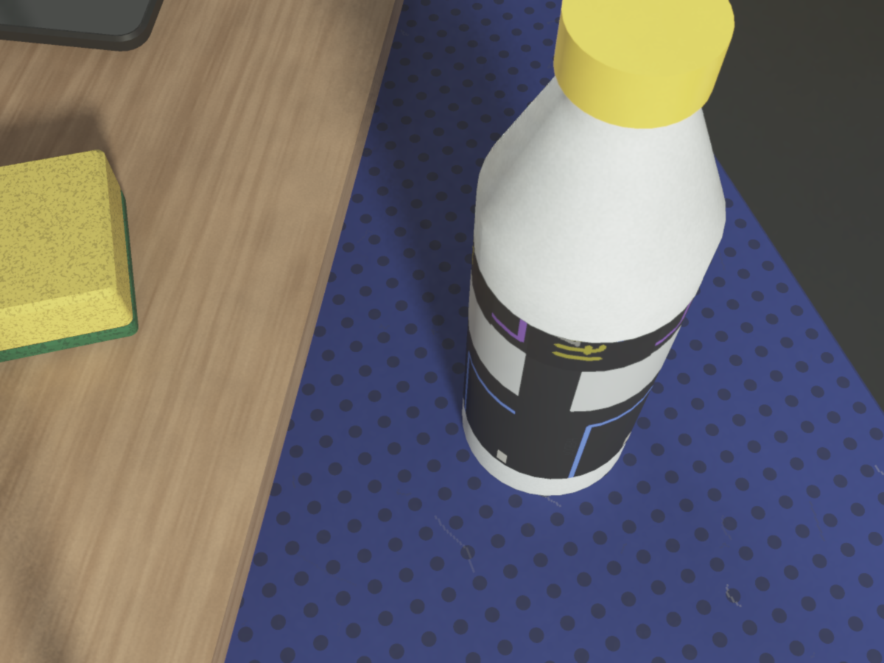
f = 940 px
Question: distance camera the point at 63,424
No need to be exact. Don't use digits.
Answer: twelve inches

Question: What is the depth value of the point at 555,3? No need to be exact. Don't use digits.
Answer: sixteen inches

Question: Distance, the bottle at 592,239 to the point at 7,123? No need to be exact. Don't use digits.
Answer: ten inches

